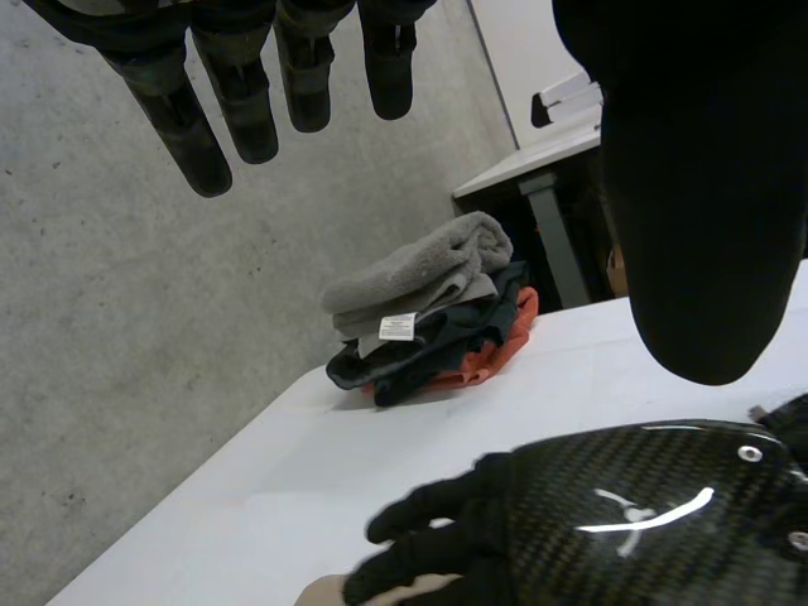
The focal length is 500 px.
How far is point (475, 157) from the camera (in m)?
2.061
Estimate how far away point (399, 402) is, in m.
0.627
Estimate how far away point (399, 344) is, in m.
0.592
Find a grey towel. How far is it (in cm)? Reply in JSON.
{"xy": [424, 277], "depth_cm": 55.6}
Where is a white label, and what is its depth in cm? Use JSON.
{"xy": [397, 327], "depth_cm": 58.2}
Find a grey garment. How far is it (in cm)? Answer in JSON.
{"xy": [481, 287], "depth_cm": 55.6}
